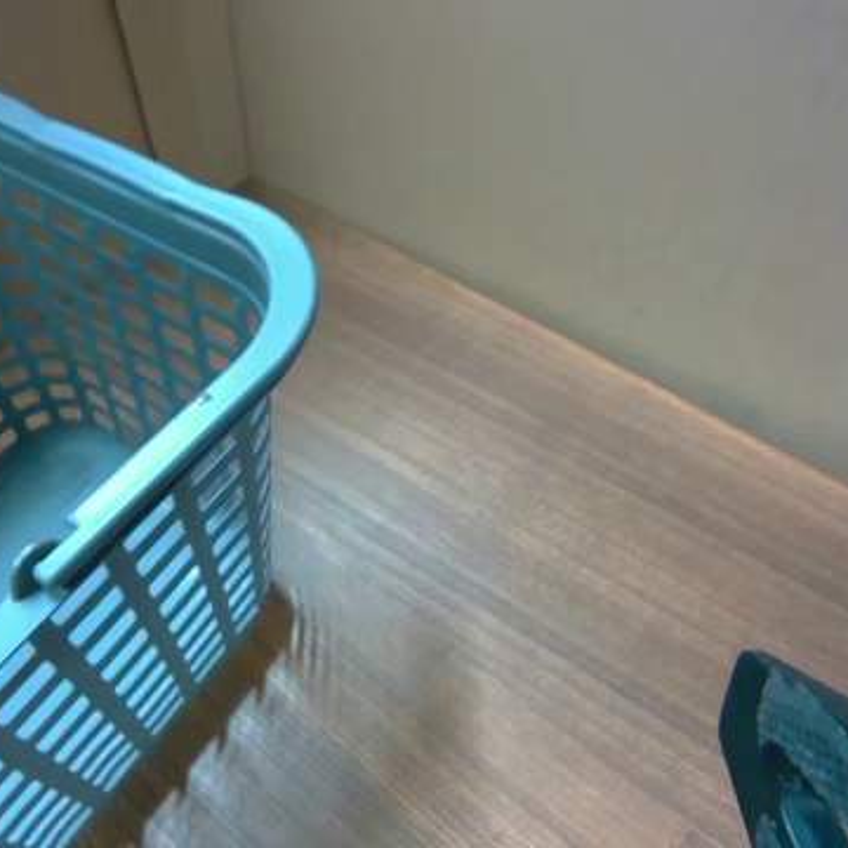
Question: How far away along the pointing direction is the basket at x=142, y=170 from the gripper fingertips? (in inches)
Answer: 11.6 in

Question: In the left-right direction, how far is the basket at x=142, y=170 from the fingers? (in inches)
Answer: 3.6 in left

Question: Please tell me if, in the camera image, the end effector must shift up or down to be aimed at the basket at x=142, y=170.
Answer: Up

